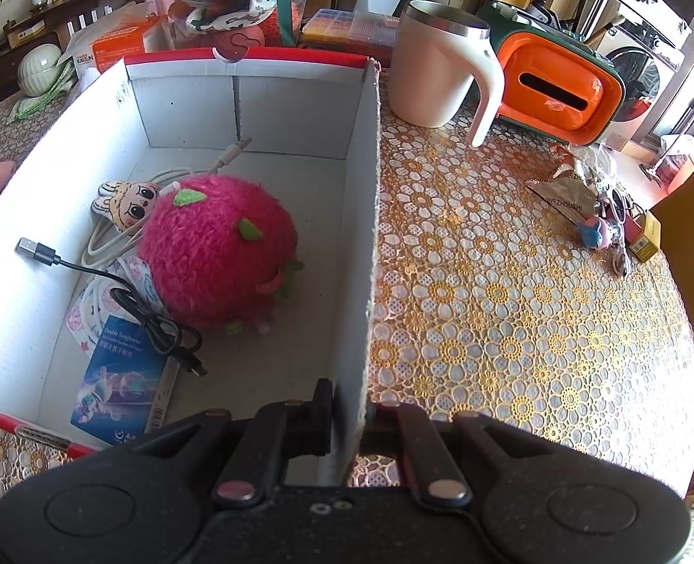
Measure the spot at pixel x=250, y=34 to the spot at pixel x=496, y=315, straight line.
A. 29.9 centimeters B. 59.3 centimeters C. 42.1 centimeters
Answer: C
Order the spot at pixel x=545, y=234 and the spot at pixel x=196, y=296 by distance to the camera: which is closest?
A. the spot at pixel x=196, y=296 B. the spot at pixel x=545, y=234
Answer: A
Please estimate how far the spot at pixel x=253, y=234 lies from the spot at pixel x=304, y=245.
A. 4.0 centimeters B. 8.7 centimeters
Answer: B
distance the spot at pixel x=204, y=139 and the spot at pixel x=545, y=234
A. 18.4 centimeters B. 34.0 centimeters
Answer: B
